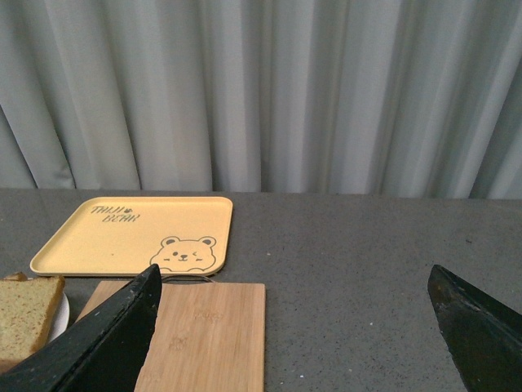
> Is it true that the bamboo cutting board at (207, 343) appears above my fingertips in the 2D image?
No.
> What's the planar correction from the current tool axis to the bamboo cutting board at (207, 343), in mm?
It's 72 millimeters left and 267 millimeters down in the gripper's frame.
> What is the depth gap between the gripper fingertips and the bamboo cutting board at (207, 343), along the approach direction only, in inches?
About 6.7 inches along the axis.
